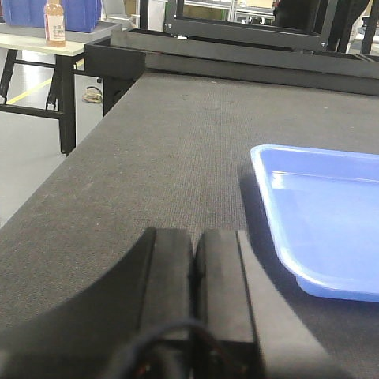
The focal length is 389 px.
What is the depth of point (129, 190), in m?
0.433
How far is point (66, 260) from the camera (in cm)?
31.6
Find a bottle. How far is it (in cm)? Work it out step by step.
Pixel: (54, 22)
Opposite edges: (44, 24), (64, 23)
Apparent span = √((64 − 44)² + (24 − 23)²) = 20 px
Real span ≈ 6.2 cm
Distance from the camera = focal length × real span ÷ apparent span = 389 × 6.2 ÷ 20 = 120.6 cm
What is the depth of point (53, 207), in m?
0.385
